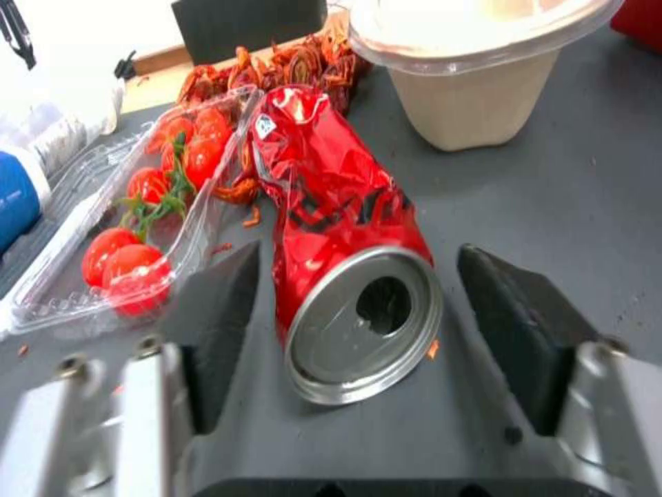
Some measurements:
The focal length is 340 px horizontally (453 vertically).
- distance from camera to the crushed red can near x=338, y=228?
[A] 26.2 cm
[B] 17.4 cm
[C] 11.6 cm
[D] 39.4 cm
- C
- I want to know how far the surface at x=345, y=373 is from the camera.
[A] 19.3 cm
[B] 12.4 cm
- B
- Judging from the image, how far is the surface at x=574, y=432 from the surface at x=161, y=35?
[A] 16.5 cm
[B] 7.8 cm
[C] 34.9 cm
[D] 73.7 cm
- D
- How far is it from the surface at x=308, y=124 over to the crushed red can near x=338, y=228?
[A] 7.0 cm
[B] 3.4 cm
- A
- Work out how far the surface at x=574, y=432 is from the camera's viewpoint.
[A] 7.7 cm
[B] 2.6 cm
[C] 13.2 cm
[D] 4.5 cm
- A
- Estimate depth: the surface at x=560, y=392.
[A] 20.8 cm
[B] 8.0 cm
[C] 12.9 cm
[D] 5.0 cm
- B
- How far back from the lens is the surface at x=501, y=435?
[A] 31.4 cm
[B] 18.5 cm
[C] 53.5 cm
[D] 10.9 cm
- D
